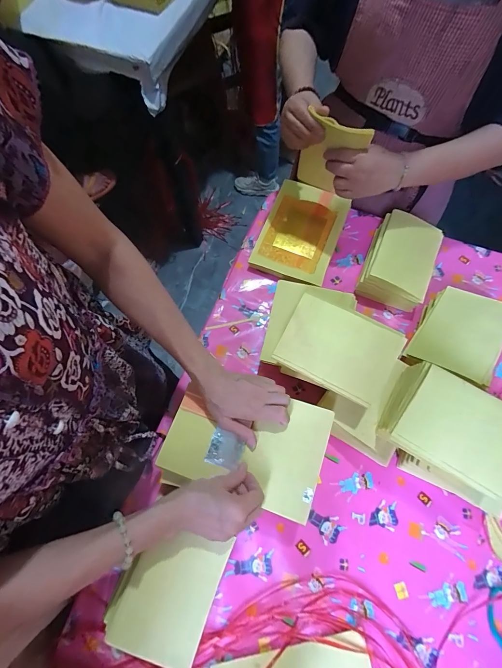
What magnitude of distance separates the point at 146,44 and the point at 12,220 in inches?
50.10

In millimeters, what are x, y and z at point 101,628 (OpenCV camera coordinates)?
(-231, 455, 479)

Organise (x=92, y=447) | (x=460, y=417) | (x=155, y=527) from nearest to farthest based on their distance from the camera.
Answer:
1. (x=155, y=527)
2. (x=92, y=447)
3. (x=460, y=417)

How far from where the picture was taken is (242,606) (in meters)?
0.487

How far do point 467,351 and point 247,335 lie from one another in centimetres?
39.4

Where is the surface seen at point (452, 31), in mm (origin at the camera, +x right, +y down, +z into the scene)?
(304, -457, 469)

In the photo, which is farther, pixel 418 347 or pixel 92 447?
pixel 418 347

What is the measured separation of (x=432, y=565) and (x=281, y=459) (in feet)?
1.027

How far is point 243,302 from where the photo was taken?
2.171 ft

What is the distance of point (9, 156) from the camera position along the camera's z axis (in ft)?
0.705

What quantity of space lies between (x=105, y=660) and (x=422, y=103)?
3.342 ft

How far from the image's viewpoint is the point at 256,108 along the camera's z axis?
4.924 ft

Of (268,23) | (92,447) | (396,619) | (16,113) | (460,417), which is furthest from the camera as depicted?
(268,23)

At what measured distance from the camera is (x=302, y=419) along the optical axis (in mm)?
484

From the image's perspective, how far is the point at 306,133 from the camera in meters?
0.516

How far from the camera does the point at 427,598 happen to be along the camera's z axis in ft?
1.611

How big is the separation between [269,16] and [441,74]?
0.858 metres

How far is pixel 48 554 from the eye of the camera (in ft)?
1.010

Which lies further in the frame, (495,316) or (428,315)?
(428,315)

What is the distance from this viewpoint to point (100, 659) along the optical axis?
46.0cm

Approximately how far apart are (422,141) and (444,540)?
713 mm

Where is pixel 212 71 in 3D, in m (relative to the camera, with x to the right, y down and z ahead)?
(-0.186, -1.260, 1.487)
